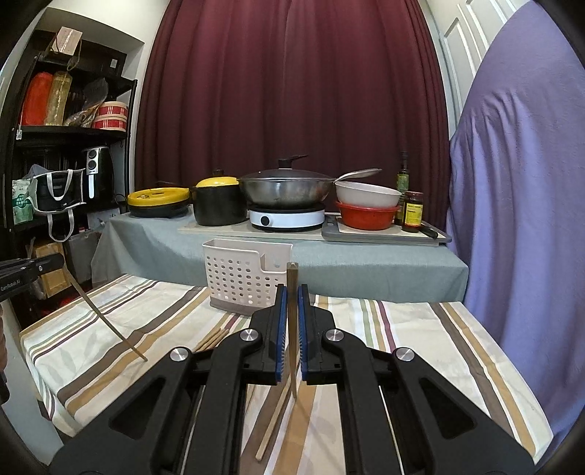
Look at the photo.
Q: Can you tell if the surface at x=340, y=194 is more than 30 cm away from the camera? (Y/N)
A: Y
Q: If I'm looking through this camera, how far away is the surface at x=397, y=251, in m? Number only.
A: 0.580
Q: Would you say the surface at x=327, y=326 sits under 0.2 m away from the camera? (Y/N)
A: Y
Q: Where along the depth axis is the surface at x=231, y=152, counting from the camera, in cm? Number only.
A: 109.8
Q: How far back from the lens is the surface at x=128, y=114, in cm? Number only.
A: 89.8
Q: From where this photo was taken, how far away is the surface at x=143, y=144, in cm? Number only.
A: 107.2
